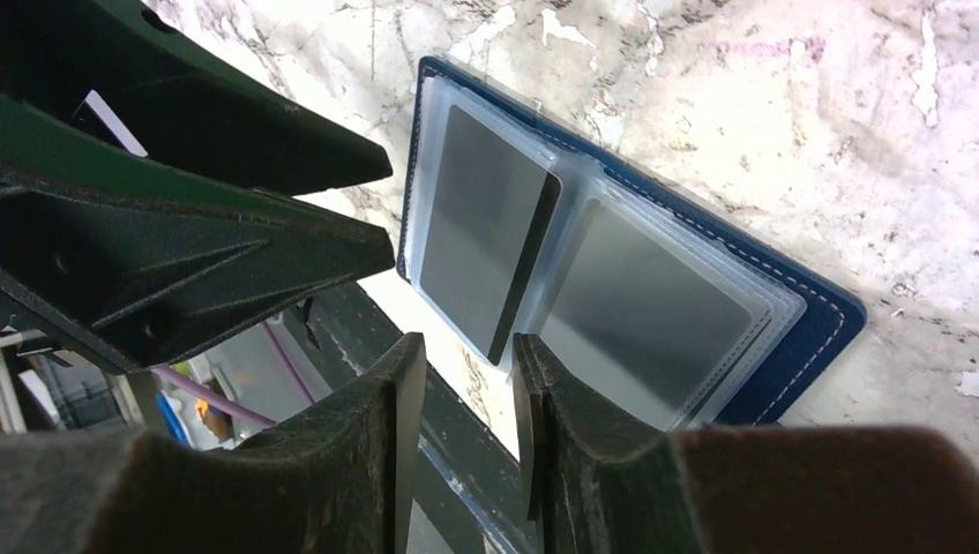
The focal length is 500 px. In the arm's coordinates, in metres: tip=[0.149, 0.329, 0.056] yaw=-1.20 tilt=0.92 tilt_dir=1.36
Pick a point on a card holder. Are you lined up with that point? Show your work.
Card holder: pixel (559, 248)
Spot straight below the gripper: (541, 308)
Error right in the picture ≈ 0.006 m
Error up in the picture ≈ 0.023 m
Picture right, in the arm's axes = (cos(yaw), sin(yaw)) = (cos(-1.20), sin(-1.20)) = (0.362, -0.932)
Picture up, in the arm's axes = (-sin(yaw), cos(yaw)) = (0.932, 0.362)
Move = error right * picture right + error up * picture up = 0.006 * (0.362, -0.932) + 0.023 * (0.932, 0.362) = (0.024, 0.003) m
New position = tip + move = (0.149, 0.329) + (0.024, 0.003) = (0.173, 0.332) m
Distance to move = sqrt(0.024^2 + 0.003^2) = 0.024 m
Lined up (within 0.02 m)? 0.024 >= 0.02, so no
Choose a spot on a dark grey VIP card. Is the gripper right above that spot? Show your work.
Dark grey VIP card: pixel (498, 191)
Spot straight below the gripper: (541, 308)
Error right in the picture ≈ -0.020 m
Error up in the picture ≈ 0.038 m
Picture right, in the arm's axes = (cos(yaw), sin(yaw)) = (cos(-1.20), sin(-1.20)) = (0.362, -0.932)
Picture up, in the arm's axes = (-sin(yaw), cos(yaw)) = (0.932, 0.362)
Move = error right * picture right + error up * picture up = -0.020 * (0.362, -0.932) + 0.038 * (0.932, 0.362) = (0.028, 0.032) m
New position = tip + move = (0.149, 0.329) + (0.028, 0.032) = (0.177, 0.361) m
Distance to move = sqrt(0.028^2 + 0.032^2) = 0.043 m
Lined up (within 0.02 m)? 0.043 >= 0.02, so no
